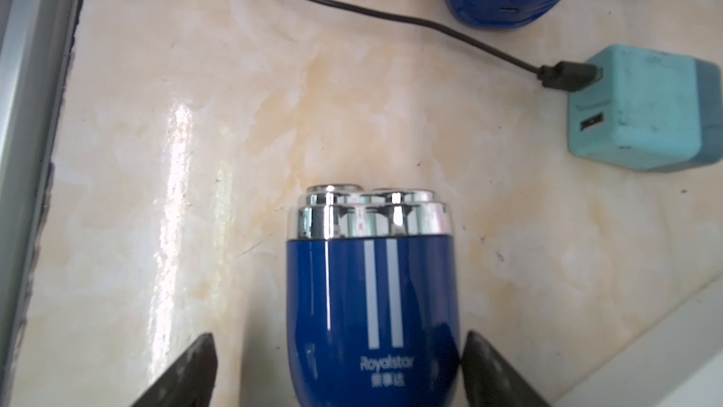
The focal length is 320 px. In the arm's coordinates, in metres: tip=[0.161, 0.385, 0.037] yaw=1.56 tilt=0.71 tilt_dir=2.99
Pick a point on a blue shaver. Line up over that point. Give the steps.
Blue shaver: at (371, 307)
Where the gripper would land: (339, 356)
Offset right in the picture ~ 0.007 m
Offset up in the picture ~ 0.015 m
Picture right, in the arm's axes = (cos(yaw), sin(yaw)) = (cos(1.56), sin(1.56)) = (0.011, 1.000)
Picture up, in the arm's axes = (-sin(yaw), cos(yaw)) = (-1.000, 0.011)
Move = offset right * picture right + offset up * picture up = 0.007 * (0.011, 1.000) + 0.015 * (-1.000, 0.011) = (-0.015, 0.007) m
Goal = tip + move = (0.161, 0.385) + (-0.015, 0.007) = (0.146, 0.392) m
Distance to move = sqrt((-0.015)**2 + 0.007**2) = 0.017 m
Lined up already (within 0.02 m)? 0.017 < 0.02, so yes
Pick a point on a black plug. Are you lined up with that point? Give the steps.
Black plug: at (567, 77)
Where the gripper would land: (339, 356)
Offset right in the picture ~ 0.097 m
Offset up in the picture ~ 0.096 m
Picture right, in the arm's axes = (cos(yaw), sin(yaw)) = (cos(1.56), sin(1.56)) = (0.011, 1.000)
Picture up, in the arm's axes = (-sin(yaw), cos(yaw)) = (-1.000, 0.011)
Move = offset right * picture right + offset up * picture up = 0.097 * (0.011, 1.000) + 0.096 * (-1.000, 0.011) = (-0.095, 0.098) m
Goal = tip + move = (0.161, 0.385) + (-0.095, 0.098) = (0.066, 0.483) m
Distance to move = sqrt((-0.095)**2 + 0.098**2) = 0.136 m
Lined up (within 0.02 m)? 0.136 >= 0.02, so no
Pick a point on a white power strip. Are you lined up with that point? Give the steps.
White power strip: at (696, 398)
Where the gripper would land: (339, 356)
Offset right in the picture ~ 0.130 m
Offset up in the picture ~ -0.018 m
Picture right, in the arm's axes = (cos(yaw), sin(yaw)) = (cos(1.56), sin(1.56)) = (0.011, 1.000)
Picture up, in the arm's axes = (-sin(yaw), cos(yaw)) = (-1.000, 0.011)
Move = offset right * picture right + offset up * picture up = 0.130 * (0.011, 1.000) + (-0.018) * (-1.000, 0.011) = (0.019, 0.130) m
Goal = tip + move = (0.161, 0.385) + (0.019, 0.130) = (0.180, 0.515) m
Distance to move = sqrt(0.019**2 + 0.130**2) = 0.131 m
Lined up (within 0.02 m)? 0.131 >= 0.02, so no
